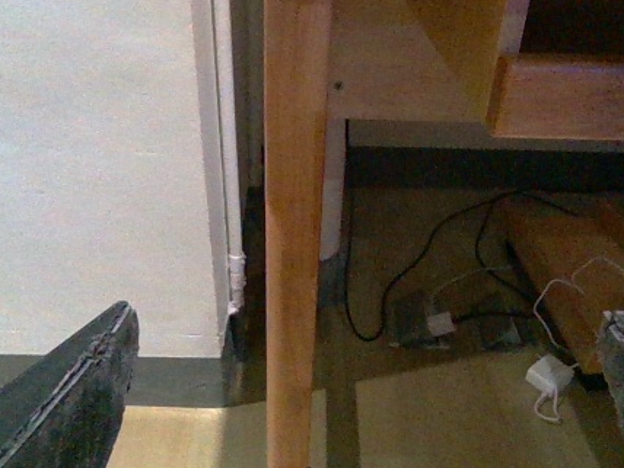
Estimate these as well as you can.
The desk leg seen at x=295, y=286 left of the gripper?
Options: No | Yes
Yes
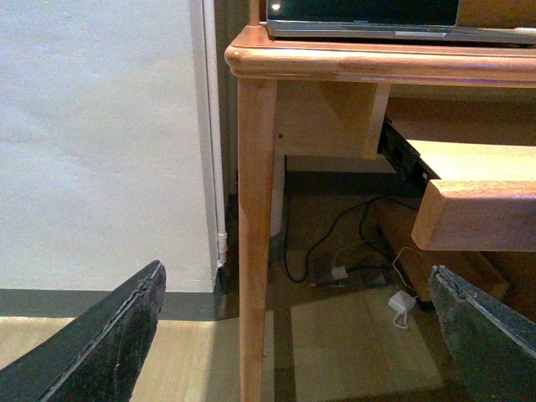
The desk leg seen at x=255, y=244 left of the gripper?
Options: No | Yes
Yes
